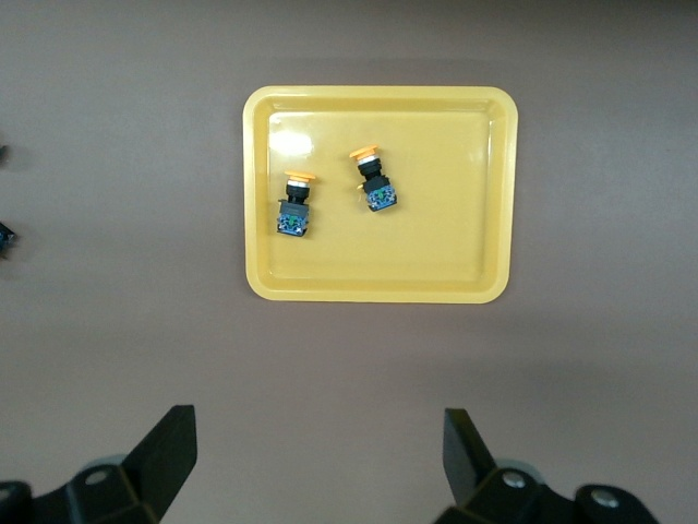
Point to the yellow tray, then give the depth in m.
<382, 286>, 0.560 m
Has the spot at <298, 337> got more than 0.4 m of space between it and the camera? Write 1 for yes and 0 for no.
1
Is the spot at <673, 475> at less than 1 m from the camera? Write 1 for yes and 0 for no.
1
